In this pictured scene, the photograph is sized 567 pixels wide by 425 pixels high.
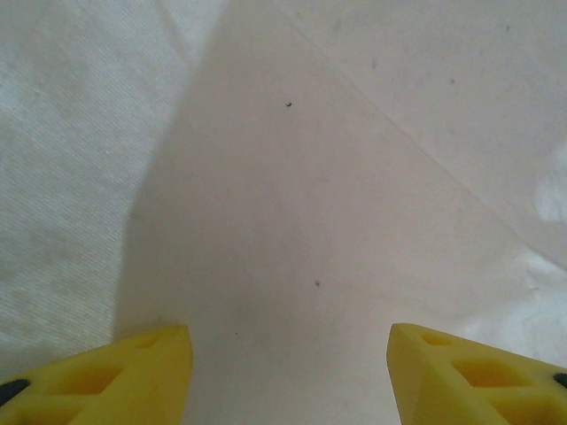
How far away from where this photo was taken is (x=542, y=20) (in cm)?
17.6

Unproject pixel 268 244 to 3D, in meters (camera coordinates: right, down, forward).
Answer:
(-0.005, 0.010, 0.107)

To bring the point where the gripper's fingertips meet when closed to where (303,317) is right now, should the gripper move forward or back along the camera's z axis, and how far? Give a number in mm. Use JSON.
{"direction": "forward", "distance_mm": 22}

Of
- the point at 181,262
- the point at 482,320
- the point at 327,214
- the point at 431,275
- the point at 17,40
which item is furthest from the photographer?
the point at 482,320

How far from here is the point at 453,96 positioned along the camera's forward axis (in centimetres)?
14.6

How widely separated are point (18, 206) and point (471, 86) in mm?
169

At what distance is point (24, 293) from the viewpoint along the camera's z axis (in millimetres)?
77

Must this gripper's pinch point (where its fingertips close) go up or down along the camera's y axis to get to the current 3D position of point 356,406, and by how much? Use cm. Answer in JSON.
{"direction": "down", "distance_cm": 3.9}

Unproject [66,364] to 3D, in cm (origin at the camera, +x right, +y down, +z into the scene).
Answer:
(-4.4, 3.1, 7.0)

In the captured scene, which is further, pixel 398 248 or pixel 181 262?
pixel 398 248

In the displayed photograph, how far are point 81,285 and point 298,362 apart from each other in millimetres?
71

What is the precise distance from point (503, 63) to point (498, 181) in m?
0.056

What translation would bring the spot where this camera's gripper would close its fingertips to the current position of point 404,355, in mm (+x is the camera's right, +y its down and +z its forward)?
(27, -1, -11)

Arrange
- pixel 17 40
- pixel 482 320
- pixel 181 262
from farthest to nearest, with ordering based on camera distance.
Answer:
pixel 482 320 → pixel 181 262 → pixel 17 40

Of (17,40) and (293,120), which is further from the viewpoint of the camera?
(293,120)

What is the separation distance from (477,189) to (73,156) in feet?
0.520

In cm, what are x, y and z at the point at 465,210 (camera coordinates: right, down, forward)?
(8.2, -0.1, 15.6)

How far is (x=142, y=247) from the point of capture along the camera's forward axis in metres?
0.089

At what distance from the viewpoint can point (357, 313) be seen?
0.128m

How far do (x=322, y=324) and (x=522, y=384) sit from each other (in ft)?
0.214

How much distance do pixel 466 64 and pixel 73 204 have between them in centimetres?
15.7

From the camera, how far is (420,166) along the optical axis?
139mm

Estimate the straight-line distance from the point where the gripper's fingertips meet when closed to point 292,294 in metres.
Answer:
0.021

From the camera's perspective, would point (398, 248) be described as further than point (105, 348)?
Yes

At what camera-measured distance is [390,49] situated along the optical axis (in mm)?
126

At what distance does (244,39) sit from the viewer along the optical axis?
0.098m

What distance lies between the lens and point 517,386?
0.061m
